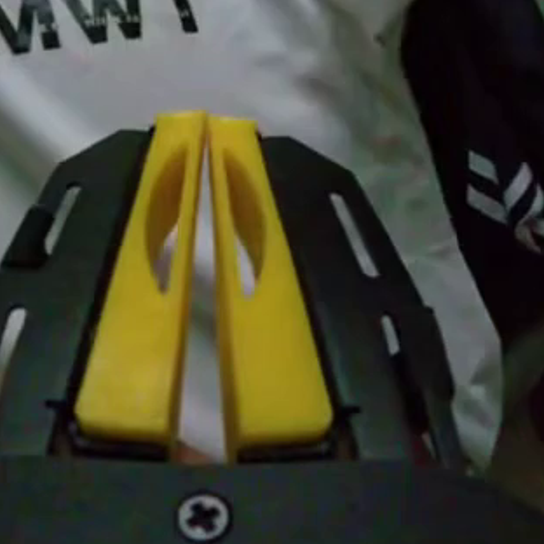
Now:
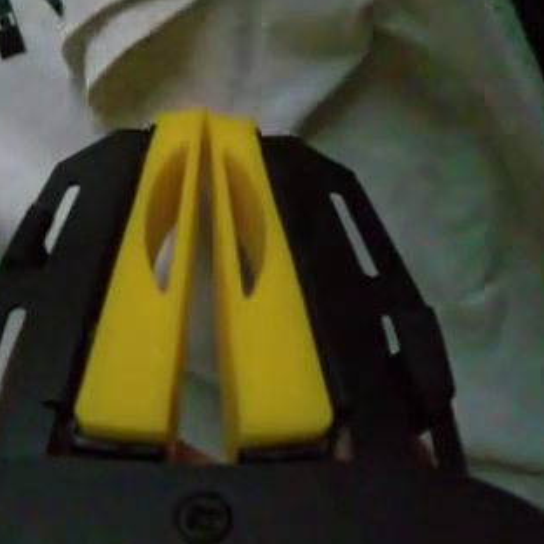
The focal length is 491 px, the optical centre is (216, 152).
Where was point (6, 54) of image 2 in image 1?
[47, 47]
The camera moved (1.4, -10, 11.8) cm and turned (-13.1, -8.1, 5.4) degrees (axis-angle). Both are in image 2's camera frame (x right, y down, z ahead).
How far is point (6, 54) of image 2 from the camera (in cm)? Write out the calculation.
In image 1: (47, 47)
Lens distortion: too large to triangulate
Estimated depth ≈ 22.2 cm
